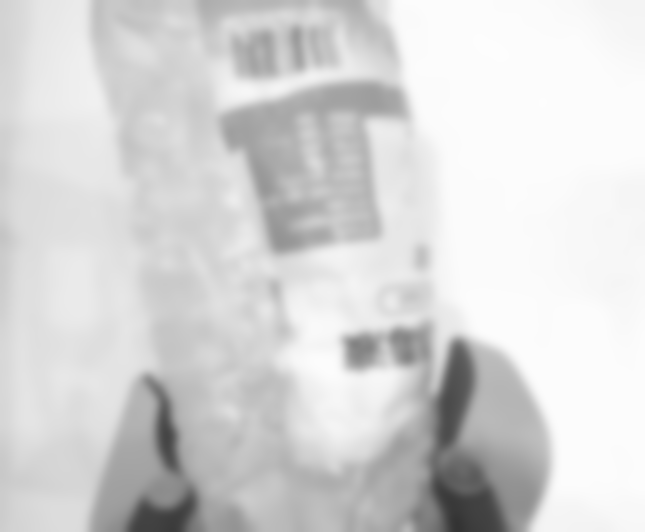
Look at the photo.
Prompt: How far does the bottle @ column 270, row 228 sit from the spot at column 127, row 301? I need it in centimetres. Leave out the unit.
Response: 8.5

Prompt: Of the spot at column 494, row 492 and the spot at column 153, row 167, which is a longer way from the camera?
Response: spot at column 153, row 167

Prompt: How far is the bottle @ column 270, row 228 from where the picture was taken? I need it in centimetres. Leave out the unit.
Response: 10.0

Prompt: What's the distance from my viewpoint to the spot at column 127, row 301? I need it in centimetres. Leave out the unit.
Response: 16.1

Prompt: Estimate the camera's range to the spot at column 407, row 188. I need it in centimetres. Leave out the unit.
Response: 10.2

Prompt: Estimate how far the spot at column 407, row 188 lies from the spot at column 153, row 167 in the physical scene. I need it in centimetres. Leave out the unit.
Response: 5.3

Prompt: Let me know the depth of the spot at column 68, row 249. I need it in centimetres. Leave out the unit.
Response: 16.4

